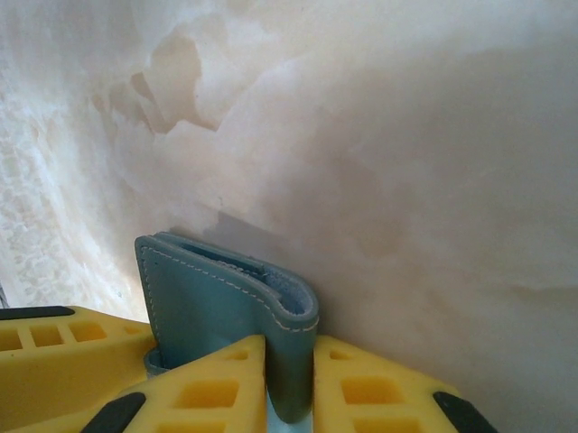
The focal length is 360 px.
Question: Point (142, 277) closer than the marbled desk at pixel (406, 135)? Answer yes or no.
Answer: no

